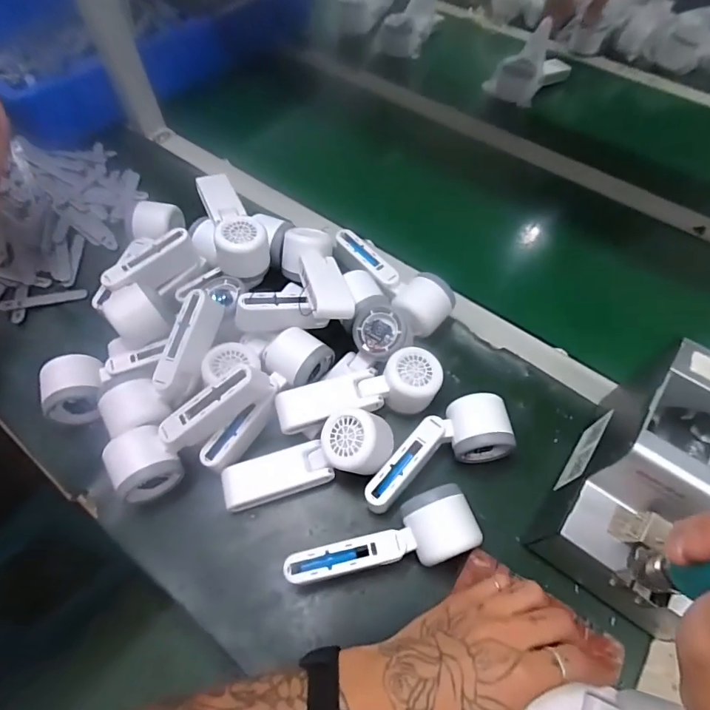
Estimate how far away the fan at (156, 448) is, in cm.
41.4
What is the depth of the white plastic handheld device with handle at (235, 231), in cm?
52.9
